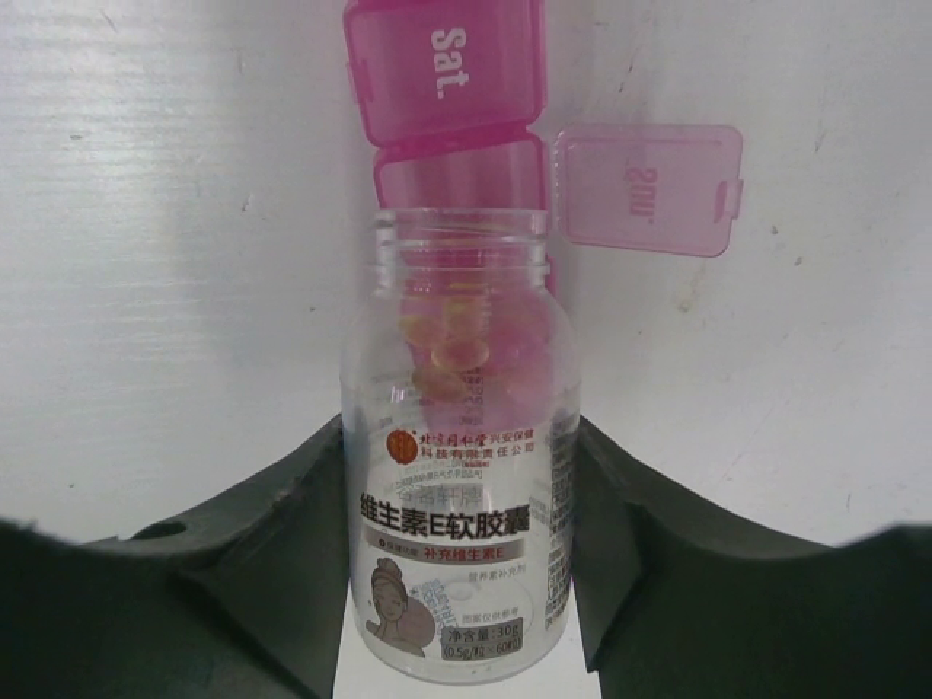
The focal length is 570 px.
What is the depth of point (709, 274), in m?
0.178
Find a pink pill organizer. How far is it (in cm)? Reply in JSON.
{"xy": [447, 79], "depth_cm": 11.3}
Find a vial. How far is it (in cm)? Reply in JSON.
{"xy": [460, 372], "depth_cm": 10.2}
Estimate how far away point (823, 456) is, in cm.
23.6
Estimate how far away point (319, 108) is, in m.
0.133
